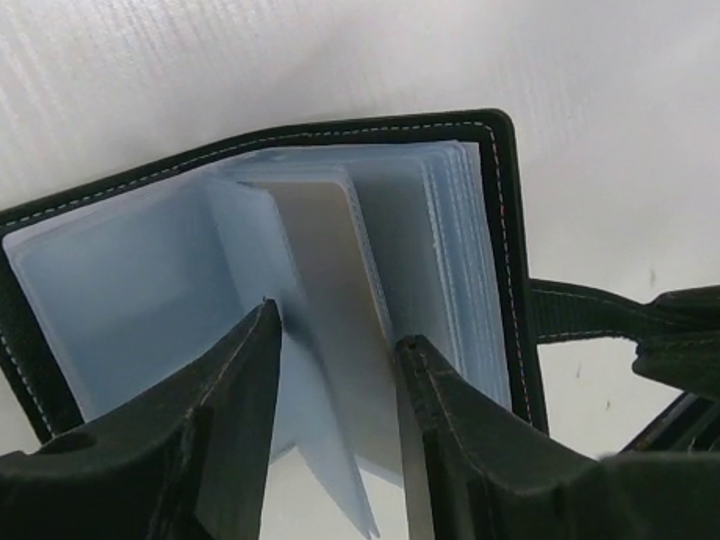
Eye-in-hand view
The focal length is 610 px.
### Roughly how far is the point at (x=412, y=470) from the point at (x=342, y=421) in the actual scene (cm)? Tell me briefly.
Straight line: 7.4 cm.

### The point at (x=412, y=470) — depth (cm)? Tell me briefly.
Roughly 10.5 cm.

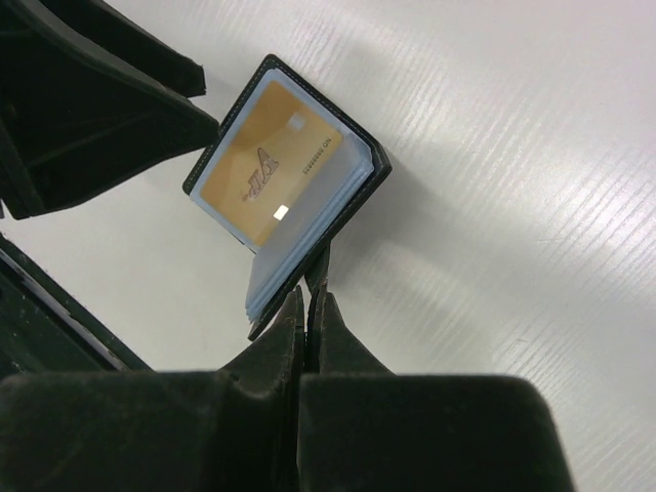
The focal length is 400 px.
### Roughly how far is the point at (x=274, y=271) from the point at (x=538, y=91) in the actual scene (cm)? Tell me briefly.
Straight line: 15.5 cm.

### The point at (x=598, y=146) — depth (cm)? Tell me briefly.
Roughly 19.0 cm.

